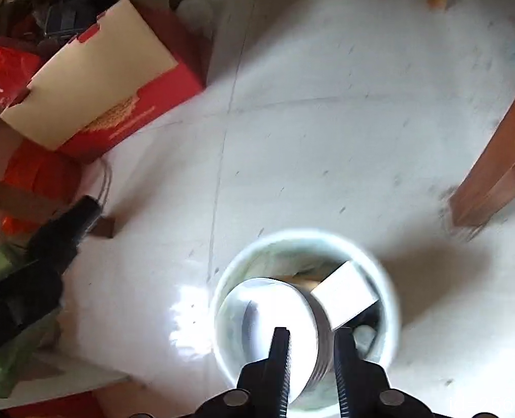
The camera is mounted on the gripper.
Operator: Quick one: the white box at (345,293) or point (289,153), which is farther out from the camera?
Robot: point (289,153)
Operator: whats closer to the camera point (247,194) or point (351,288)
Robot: point (351,288)
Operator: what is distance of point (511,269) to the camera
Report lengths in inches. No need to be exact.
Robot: 13
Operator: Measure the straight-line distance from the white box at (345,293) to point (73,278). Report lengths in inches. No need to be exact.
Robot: 24
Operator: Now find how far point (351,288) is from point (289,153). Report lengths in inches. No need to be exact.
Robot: 11
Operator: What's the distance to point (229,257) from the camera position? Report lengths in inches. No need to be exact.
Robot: 19
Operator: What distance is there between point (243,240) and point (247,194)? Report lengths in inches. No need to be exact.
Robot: 3
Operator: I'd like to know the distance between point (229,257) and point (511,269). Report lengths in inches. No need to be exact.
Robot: 17
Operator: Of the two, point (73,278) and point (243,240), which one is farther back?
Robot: point (73,278)
